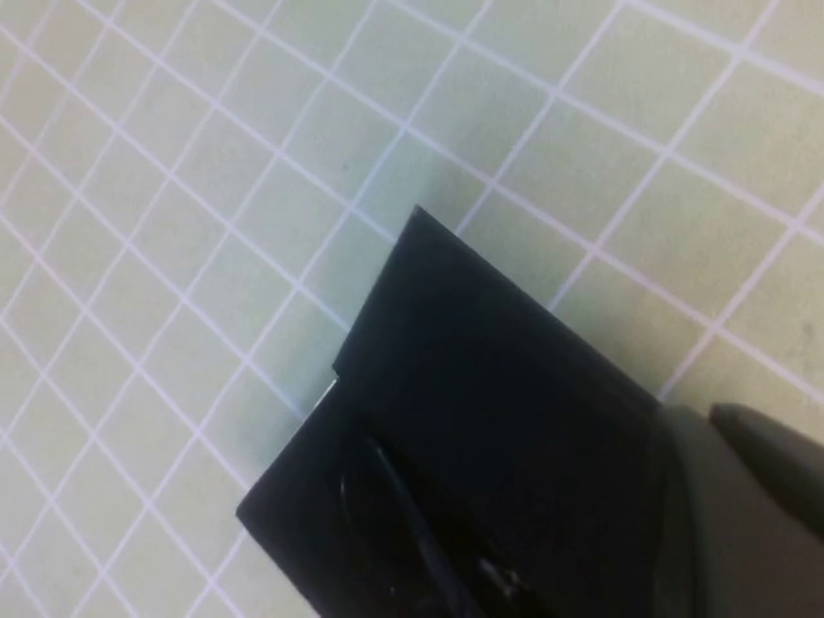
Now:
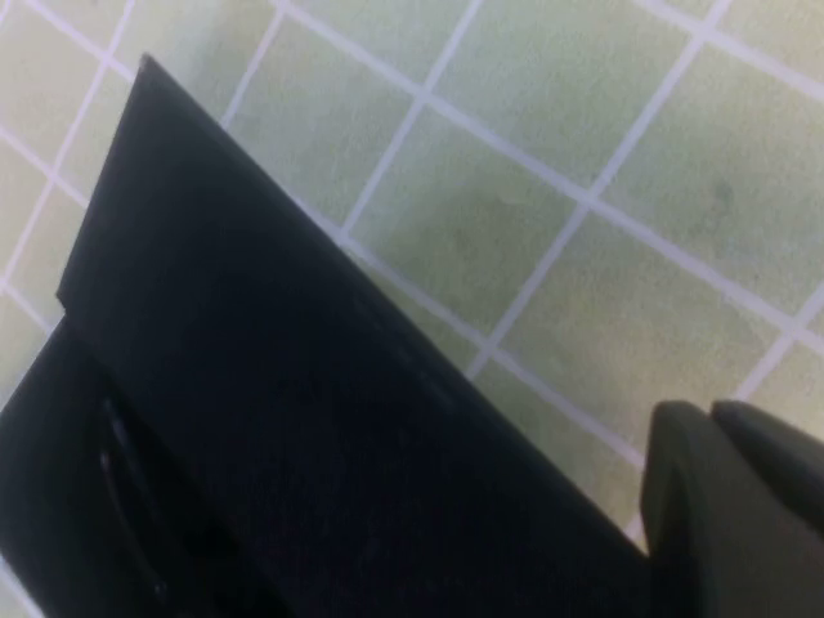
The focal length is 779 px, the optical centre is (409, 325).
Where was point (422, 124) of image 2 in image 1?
[593, 268]
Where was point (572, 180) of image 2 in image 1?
[703, 314]
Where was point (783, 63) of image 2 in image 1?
out of view
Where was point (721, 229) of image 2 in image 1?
[807, 353]
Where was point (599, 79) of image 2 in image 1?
[723, 250]
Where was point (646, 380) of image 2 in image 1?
hidden
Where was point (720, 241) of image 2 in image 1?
[806, 361]
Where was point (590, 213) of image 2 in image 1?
[716, 336]
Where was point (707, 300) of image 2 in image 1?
[798, 399]
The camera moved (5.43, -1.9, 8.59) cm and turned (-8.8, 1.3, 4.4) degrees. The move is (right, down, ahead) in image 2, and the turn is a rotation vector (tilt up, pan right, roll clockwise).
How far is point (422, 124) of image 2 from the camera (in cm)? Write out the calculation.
Same point in image 1: (593, 268)
Lens distortion: small
Corrected for the turn = (593, 268) rotated by (8.8, -1.3, -4.4) degrees = (569, 132)
Parallax in x = 569 - 422 = 147 px
Pixels from centre = 569 - 409 = 160 px
Depth = (focal length × move right - pixels from centre × move ahead) / parallax = (779 × 5.43 - 160 × 8.59) / 147 = (4229.97 - 1374.4) / 147 = 2855.57 / 147 = 19.4 cm
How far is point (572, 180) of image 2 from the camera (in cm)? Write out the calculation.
Same point in image 1: (703, 314)
Lens distortion: small
Corrected for the turn = (703, 314) rotated by (8.8, -1.3, -4.4) degrees = (681, 172)
Parallax in x = 681 - 572 = 109 px
Pixels from centre = 681 - 409 = 272 px
Depth = (focal length × move right - pixels from centre × move ahead) / parallax = (779 × 5.43 - 272 × 8.59) / 109 = (4229.97 - 2336.48) / 109 = 1893.49 / 109 = 17.4 cm
